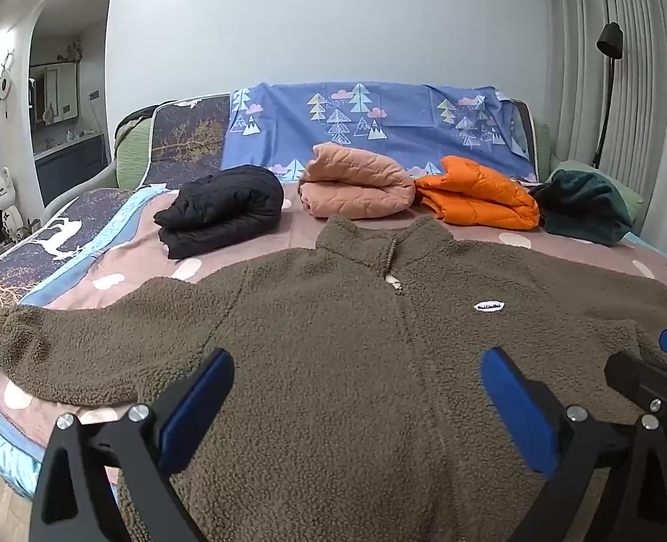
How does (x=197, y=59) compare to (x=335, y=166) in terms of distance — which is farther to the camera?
(x=197, y=59)

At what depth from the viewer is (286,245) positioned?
525 millimetres

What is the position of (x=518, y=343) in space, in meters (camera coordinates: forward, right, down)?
(0.261, 0.187, 0.076)

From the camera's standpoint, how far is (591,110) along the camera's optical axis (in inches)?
37.28

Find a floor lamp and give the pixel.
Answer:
(609, 44)

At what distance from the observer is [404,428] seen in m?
0.214

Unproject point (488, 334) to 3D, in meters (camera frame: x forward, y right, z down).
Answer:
(0.282, 0.161, 0.068)

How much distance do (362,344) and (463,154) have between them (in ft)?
4.042

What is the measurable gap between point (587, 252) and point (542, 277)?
226 millimetres

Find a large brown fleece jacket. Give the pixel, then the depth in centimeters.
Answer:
(337, 344), 29.4 centimeters

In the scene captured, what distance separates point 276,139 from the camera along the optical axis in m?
1.232

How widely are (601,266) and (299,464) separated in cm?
56.8

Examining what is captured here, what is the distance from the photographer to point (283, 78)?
4.216ft

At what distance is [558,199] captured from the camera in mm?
516

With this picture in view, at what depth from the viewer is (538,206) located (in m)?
0.538

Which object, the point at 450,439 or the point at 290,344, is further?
the point at 290,344

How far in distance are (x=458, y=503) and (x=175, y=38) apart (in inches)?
83.35

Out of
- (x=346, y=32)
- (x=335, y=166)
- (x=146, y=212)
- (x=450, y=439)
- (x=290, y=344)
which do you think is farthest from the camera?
(x=346, y=32)

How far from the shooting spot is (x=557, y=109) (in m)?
1.214

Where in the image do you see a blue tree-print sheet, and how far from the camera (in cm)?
(381,112), 121.1 cm
